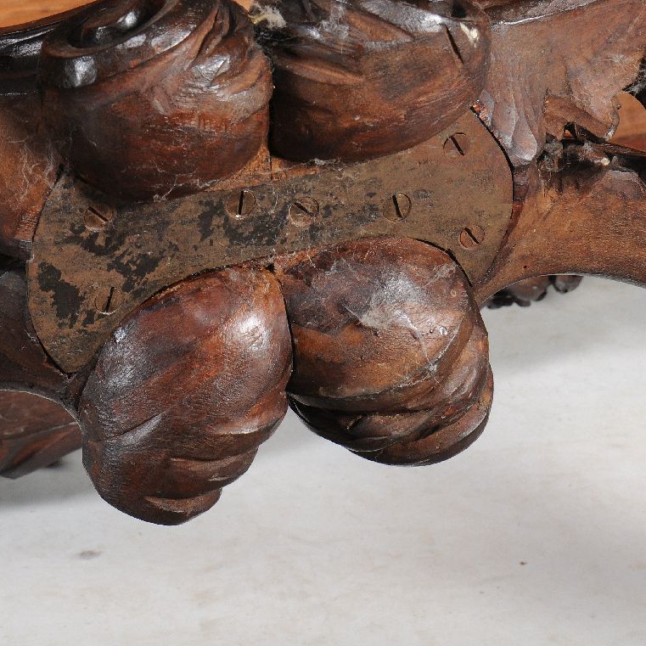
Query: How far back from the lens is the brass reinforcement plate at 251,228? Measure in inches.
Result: 24.9
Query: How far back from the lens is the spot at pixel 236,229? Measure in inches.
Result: 24.8
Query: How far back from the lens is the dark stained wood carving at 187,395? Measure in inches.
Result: 24.4
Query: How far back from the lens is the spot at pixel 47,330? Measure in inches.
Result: 24.8
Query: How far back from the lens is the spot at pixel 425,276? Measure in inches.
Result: 25.6
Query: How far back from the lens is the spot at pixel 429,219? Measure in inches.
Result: 25.9
